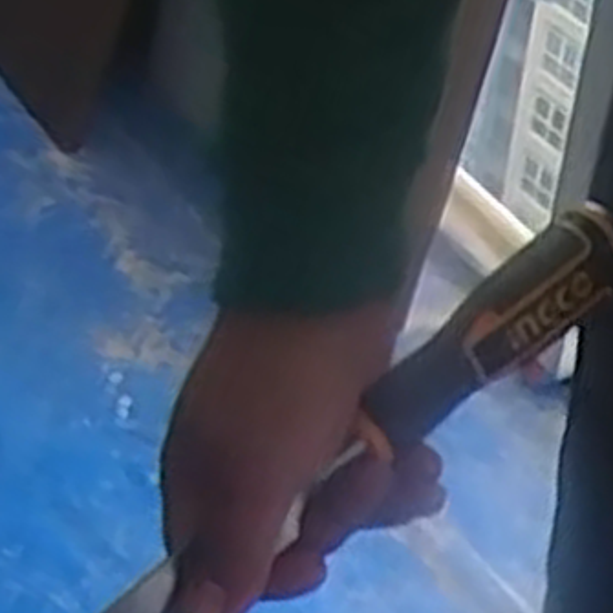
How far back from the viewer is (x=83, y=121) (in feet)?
4.95

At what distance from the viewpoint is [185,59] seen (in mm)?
1501

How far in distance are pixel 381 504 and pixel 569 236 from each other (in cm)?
12.4

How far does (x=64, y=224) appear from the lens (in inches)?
57.28

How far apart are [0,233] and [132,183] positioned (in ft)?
0.46

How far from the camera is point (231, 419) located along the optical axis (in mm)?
485

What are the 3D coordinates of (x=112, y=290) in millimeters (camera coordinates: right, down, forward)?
(-184, -16, 1396)

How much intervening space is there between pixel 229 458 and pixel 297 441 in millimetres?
23

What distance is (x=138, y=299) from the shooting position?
4.576 feet

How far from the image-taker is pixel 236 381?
1.595ft

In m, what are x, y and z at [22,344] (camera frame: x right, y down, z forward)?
(-0.258, 0.035, 1.346)

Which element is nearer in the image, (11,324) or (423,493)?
(423,493)

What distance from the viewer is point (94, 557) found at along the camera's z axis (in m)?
1.20

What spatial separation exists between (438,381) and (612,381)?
0.555 ft

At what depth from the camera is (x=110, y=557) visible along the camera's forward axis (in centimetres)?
120.8

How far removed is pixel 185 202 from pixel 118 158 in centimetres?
9.2

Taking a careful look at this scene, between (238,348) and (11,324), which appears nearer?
(238,348)

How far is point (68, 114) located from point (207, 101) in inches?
5.72

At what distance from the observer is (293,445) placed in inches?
18.91

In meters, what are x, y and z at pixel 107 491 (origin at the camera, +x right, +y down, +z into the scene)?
(-0.165, 0.152, 1.231)
